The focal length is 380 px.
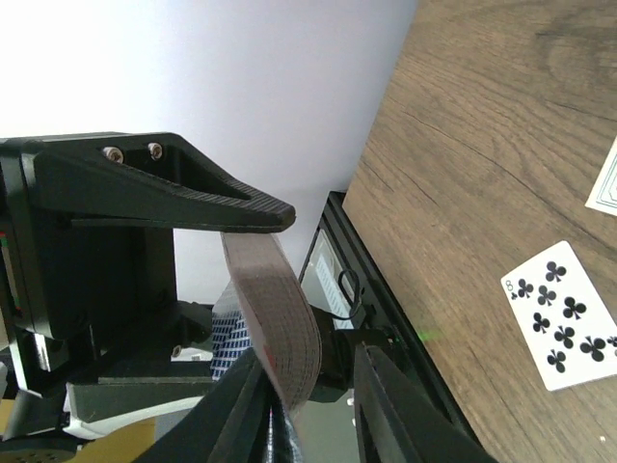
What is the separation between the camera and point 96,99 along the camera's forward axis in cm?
47.7

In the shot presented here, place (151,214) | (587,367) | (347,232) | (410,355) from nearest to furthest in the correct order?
(151,214) < (587,367) < (410,355) < (347,232)

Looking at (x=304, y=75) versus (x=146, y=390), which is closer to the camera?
(x=146, y=390)

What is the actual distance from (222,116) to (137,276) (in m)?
0.406

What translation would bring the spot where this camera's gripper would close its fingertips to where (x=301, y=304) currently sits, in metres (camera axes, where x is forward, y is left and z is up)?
(0.002, 0.003, 0.016)

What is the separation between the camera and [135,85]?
0.478 meters

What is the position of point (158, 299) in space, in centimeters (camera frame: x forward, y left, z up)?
(18.3, 7.2, -3.3)

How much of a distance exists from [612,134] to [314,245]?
0.489 m

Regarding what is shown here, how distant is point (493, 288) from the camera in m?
0.306

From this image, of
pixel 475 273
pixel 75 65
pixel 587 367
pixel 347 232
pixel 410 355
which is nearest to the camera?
pixel 587 367

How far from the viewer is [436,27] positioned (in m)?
0.410

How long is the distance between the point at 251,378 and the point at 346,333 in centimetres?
34.3

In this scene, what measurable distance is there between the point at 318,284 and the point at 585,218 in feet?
1.482

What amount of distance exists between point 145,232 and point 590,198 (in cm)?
24.7

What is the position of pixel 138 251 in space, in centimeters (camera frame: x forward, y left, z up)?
(16.3, 7.3, -0.9)

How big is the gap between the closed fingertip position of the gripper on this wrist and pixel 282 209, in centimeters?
5.1

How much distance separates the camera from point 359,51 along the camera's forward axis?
0.521m

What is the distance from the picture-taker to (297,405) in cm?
10.6

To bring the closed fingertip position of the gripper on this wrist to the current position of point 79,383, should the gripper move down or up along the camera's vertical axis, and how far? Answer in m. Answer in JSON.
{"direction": "down", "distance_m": 0.022}

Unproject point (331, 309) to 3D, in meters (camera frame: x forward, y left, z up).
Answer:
(0.593, -0.039, -0.122)

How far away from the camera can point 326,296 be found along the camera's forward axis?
2.018ft

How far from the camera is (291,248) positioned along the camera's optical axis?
2.308 feet

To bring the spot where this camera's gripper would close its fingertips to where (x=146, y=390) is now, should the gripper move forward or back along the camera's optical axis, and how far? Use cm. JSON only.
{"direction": "forward", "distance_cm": 4.4}

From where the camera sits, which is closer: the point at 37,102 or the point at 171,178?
the point at 171,178

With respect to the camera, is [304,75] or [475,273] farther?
[304,75]

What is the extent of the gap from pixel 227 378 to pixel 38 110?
54.3cm

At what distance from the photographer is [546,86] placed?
0.910 feet
